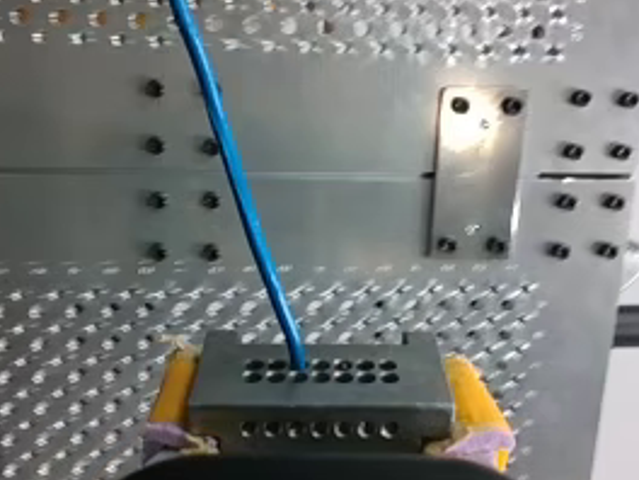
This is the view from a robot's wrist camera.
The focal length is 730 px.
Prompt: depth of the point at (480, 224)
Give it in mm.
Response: Close to 432 mm.

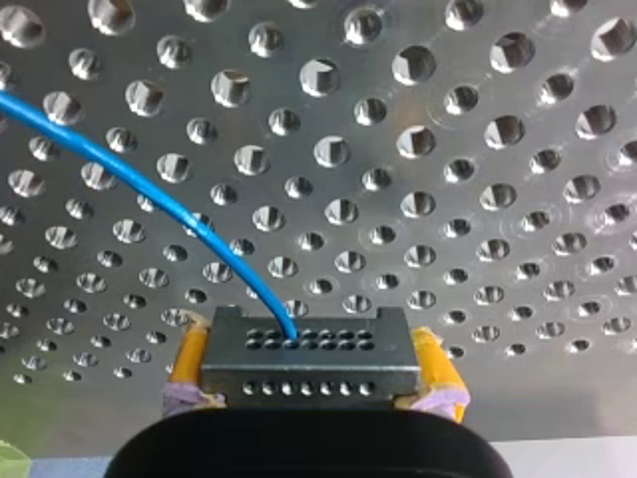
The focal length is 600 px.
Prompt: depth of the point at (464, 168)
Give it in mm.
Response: Close to 150 mm.

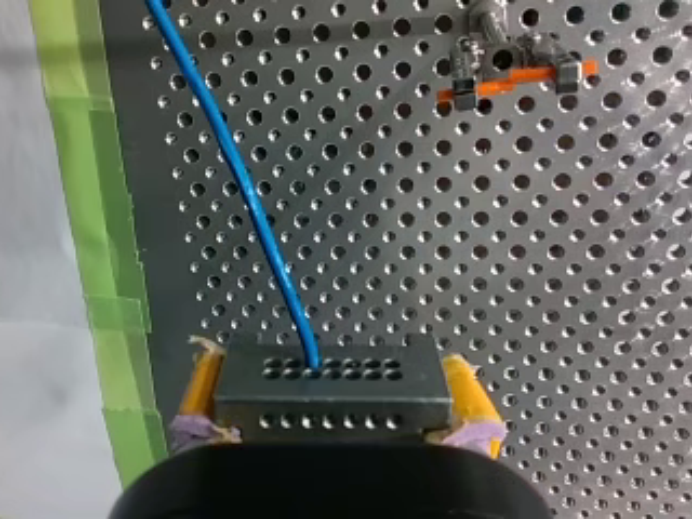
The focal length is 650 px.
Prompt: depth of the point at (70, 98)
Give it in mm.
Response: Close to 363 mm.

